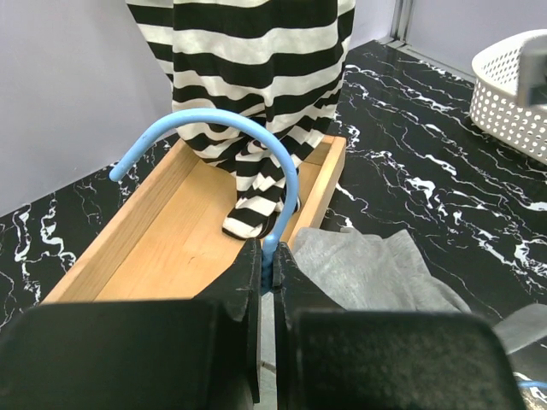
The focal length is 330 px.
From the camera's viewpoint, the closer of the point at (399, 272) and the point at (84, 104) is the point at (399, 272).
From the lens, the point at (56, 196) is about fifty-three centimetres away.
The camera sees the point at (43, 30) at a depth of forty centimetres.
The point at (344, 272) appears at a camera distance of thirty-two centimetres.
